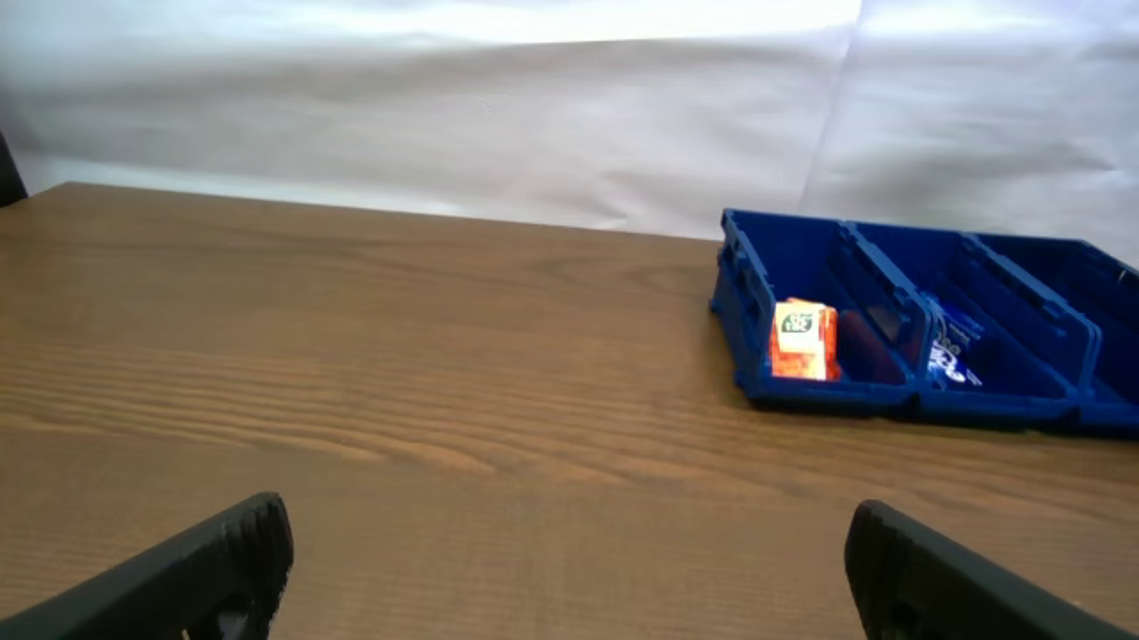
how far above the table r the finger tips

0.162 metres

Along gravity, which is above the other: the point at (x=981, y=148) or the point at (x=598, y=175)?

the point at (x=981, y=148)

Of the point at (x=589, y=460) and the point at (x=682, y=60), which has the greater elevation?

the point at (x=682, y=60)

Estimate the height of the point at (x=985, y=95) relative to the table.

0.169 metres

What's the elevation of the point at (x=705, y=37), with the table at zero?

0.195 metres

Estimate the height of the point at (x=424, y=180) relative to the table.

0.042 metres

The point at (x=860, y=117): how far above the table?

0.141 metres

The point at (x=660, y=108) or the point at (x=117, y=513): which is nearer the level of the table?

the point at (x=117, y=513)

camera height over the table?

0.244 metres

